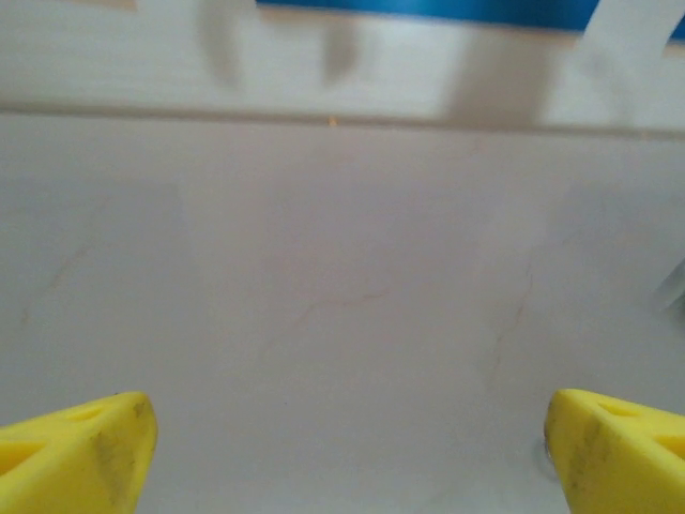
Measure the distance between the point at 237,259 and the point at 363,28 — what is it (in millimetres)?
323

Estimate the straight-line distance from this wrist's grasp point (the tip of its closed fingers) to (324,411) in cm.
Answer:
21.7

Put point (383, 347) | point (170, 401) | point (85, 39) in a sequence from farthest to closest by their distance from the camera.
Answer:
point (85, 39) → point (383, 347) → point (170, 401)

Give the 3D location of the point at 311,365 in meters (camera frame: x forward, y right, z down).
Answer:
(0.319, -0.024, 0.083)

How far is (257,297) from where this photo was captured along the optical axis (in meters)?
0.357

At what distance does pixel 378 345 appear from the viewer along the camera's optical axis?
339 millimetres

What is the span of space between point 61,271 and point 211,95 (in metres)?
0.294

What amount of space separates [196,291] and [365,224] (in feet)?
0.587

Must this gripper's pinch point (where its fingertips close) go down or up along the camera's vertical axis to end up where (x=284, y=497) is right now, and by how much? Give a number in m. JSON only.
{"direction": "down", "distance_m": 0.113}

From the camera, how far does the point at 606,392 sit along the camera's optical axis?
333mm

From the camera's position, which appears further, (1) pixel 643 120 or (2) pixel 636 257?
(1) pixel 643 120

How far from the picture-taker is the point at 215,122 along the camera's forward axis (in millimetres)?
532

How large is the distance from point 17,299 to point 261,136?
31.0 centimetres

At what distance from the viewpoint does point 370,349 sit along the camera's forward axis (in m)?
0.335

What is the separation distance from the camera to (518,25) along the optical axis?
0.519 meters

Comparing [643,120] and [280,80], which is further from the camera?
[643,120]

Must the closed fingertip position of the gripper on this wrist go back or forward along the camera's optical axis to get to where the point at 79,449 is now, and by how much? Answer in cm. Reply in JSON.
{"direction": "back", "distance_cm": 2.3}

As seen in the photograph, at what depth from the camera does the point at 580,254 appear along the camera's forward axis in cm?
44.2

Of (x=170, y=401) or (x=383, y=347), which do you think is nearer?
(x=170, y=401)

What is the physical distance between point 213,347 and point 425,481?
17.7 cm

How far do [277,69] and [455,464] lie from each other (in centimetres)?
47.1

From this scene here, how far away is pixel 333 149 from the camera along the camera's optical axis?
522 millimetres

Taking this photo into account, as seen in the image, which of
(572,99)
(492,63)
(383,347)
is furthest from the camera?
(572,99)

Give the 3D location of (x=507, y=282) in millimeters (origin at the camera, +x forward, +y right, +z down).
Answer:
(403, 158, 25)

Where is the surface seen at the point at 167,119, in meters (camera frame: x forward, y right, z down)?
(0.526, -0.221, -0.172)

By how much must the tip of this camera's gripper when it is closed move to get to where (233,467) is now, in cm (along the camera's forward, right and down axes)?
(17.1, -7.1, 9.9)

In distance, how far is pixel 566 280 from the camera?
413 mm
